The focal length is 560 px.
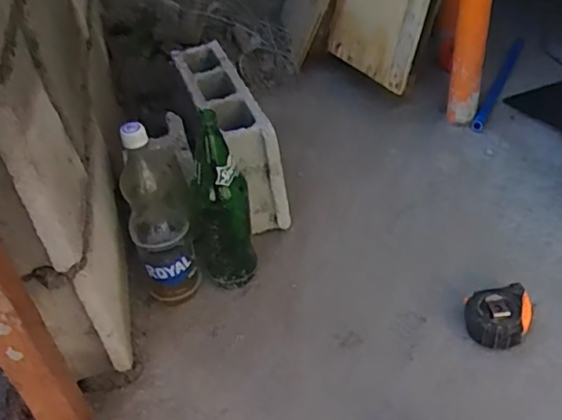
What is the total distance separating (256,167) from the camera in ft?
2.970

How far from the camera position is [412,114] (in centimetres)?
124.7

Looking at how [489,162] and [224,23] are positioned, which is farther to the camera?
[224,23]

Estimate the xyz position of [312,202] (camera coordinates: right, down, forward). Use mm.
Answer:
(58, -14, 1034)

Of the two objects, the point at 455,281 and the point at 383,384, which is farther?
the point at 455,281

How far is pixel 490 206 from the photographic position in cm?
99.0

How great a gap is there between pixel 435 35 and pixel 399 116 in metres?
0.280

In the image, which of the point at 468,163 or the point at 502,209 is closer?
the point at 502,209

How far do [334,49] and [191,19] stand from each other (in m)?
0.369

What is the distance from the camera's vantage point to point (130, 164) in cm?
74.4

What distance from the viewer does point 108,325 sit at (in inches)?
26.84

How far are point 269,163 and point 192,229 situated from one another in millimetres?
169

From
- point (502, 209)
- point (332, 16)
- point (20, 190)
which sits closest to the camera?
point (20, 190)

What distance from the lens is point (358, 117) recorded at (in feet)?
4.226

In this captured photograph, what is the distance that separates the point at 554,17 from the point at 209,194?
3.749 ft

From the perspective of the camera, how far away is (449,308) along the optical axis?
80.9 centimetres

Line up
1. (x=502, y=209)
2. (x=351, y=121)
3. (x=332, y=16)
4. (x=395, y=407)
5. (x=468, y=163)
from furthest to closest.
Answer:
(x=332, y=16) > (x=351, y=121) > (x=468, y=163) > (x=502, y=209) > (x=395, y=407)

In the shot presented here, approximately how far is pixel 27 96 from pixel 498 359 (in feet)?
2.109

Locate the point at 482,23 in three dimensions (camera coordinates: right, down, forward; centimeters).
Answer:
(38.3, -35.7, 107.6)

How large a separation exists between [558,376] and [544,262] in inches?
8.14

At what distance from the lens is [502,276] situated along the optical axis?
2.757ft

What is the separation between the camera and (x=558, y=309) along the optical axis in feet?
2.588

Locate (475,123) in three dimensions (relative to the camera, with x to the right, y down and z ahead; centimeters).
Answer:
(40.6, -18.1, 118.1)
